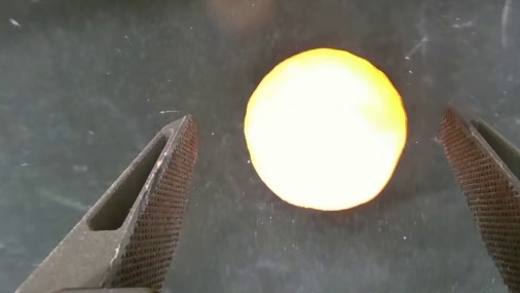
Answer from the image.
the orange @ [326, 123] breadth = 7 cm
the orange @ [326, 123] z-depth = 13 cm
